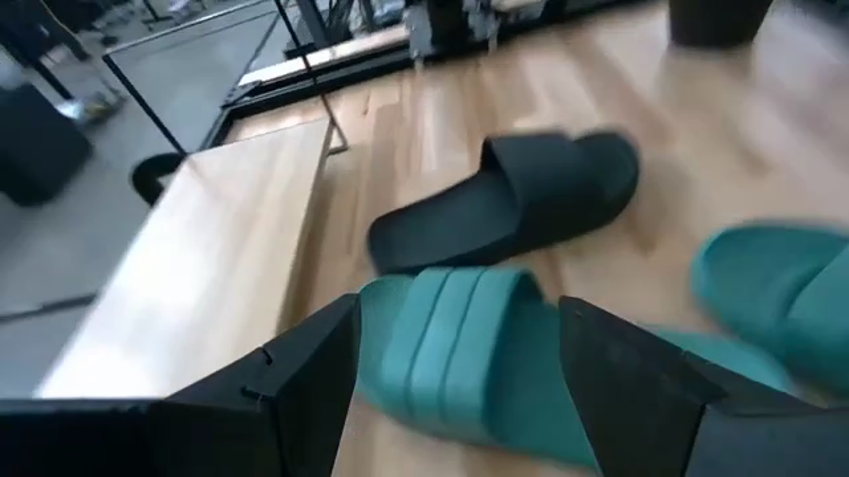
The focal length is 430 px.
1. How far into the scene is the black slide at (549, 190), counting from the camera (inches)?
12.5 inches
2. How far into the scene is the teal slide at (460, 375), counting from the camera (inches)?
9.1 inches
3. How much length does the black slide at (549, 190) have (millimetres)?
234 millimetres
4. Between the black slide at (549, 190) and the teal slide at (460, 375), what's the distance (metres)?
0.158 metres
